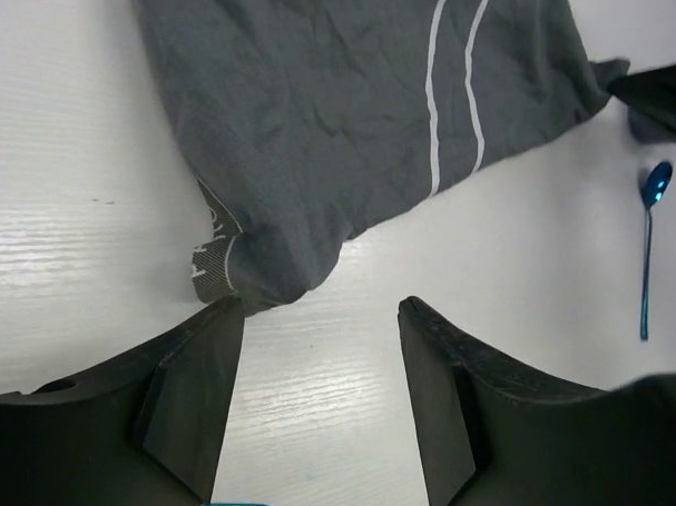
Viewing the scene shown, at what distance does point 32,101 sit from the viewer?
0.671ft

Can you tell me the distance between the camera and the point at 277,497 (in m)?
0.24

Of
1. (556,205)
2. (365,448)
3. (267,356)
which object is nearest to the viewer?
(267,356)

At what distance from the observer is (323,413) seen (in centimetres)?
26.3

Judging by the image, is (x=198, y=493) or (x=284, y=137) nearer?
(x=198, y=493)

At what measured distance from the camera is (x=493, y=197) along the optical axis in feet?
1.21

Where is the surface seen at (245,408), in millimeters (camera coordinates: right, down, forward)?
(-51, 86, 239)

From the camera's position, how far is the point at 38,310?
19.6 cm

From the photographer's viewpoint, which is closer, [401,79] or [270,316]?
[270,316]

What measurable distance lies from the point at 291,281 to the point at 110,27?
16.3 cm

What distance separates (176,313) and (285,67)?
0.16 meters

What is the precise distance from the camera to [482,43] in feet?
1.25

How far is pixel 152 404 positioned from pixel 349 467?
8.67 inches

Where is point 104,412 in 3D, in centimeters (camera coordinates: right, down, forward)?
(-3.4, 2.3, 6.2)

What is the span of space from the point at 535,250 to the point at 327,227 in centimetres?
21.5

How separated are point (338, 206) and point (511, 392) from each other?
22.6cm

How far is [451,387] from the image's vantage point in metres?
0.08

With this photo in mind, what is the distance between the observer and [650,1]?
1.995 feet

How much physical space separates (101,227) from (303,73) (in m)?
0.15

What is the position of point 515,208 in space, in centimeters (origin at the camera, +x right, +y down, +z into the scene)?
(15.5, -3.9, 38.1)

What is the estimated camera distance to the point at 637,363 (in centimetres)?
45.6

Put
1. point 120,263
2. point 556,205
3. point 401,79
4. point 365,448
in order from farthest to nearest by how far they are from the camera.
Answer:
point 556,205
point 401,79
point 365,448
point 120,263

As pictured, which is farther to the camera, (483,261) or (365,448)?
(483,261)
